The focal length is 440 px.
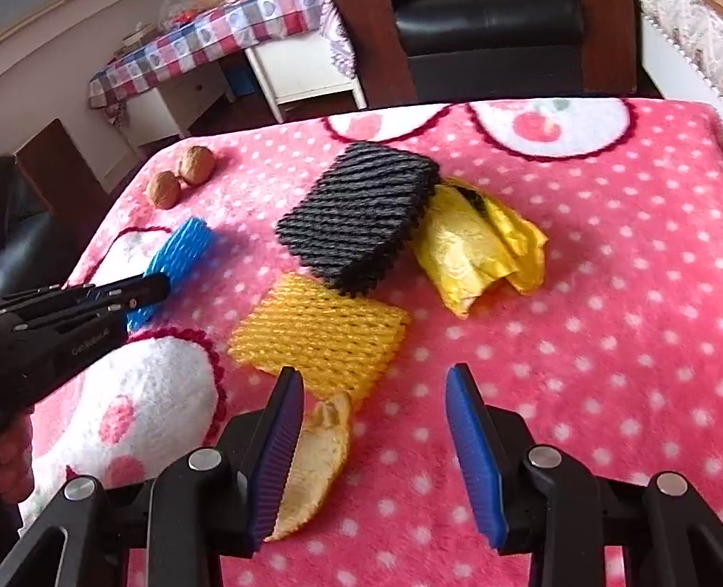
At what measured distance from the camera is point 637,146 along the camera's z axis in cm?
22.4

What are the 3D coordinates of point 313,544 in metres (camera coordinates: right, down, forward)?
(-0.019, 0.097, 0.148)

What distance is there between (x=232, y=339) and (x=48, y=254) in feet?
3.377

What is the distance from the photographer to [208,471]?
7.4 cm

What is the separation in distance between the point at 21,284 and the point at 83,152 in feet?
3.612

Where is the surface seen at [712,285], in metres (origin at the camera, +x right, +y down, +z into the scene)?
(0.162, -0.001, 0.153)

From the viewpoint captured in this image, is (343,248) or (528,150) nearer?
(343,248)

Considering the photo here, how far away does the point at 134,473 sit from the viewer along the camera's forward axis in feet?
0.624

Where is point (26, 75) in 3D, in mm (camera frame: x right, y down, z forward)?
(-1459, -900, 1278)

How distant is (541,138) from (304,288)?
181 mm

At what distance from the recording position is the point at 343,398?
0.168 meters

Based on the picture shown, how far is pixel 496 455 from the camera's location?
0.260 ft

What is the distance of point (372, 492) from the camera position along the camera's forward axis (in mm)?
157

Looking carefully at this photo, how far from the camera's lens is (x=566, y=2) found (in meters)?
0.911

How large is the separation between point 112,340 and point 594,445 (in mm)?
212

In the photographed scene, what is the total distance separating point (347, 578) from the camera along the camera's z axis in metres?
0.135

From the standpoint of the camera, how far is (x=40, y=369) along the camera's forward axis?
14.4 centimetres

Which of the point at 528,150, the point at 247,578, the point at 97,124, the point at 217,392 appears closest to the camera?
the point at 247,578

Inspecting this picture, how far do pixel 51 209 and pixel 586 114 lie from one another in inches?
46.99

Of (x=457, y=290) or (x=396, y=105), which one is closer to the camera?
(x=457, y=290)

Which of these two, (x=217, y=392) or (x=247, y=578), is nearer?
(x=247, y=578)

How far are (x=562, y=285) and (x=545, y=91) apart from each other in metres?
1.234

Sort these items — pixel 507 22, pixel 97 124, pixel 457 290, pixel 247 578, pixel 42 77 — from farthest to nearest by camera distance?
pixel 97 124
pixel 42 77
pixel 507 22
pixel 457 290
pixel 247 578
